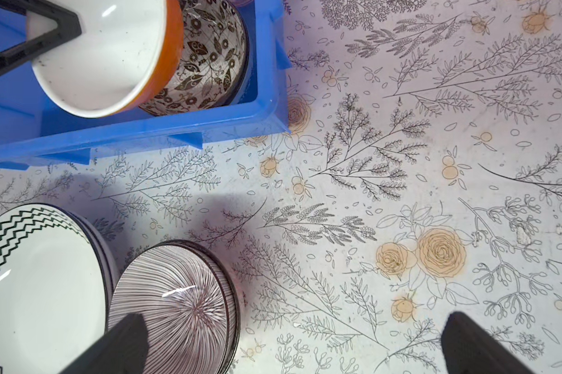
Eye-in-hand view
If the camera had to face the blue plastic bin near (53,143) squarely, which way would it rotate, right or left?
left
Which side, right or left, should the arm veer to avoid clipping the orange bowl near (109,20)?
right
